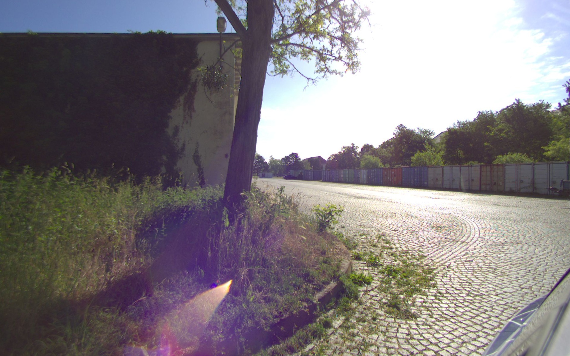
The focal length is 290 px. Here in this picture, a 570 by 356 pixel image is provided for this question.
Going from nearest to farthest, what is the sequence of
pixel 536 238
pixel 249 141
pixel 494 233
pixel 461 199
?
pixel 249 141
pixel 536 238
pixel 494 233
pixel 461 199

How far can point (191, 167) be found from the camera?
30.7 feet

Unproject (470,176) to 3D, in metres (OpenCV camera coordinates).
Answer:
(19.08, 0.22, 29.78)

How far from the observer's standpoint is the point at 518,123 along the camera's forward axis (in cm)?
4415

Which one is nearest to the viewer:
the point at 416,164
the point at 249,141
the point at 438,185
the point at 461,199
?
the point at 249,141

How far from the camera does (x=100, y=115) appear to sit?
8848 mm

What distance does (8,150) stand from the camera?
835cm

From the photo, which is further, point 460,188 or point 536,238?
point 460,188

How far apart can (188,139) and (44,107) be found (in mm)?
3925

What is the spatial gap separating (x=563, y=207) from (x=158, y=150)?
61.4 feet

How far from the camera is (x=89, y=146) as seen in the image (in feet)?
28.4

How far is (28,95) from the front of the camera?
803cm

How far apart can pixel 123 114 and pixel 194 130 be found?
2.01 metres

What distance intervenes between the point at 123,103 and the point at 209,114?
2482 millimetres

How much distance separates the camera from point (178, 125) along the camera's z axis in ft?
30.5

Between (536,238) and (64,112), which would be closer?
(536,238)

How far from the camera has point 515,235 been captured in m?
7.29

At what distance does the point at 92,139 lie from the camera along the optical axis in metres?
8.73

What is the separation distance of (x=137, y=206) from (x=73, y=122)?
516 centimetres

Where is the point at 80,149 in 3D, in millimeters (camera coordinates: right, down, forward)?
(-5775, -690, 8454)

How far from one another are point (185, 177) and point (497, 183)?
2875cm

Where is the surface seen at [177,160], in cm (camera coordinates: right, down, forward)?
(-326, -43, 929)

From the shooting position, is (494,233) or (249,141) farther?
(494,233)
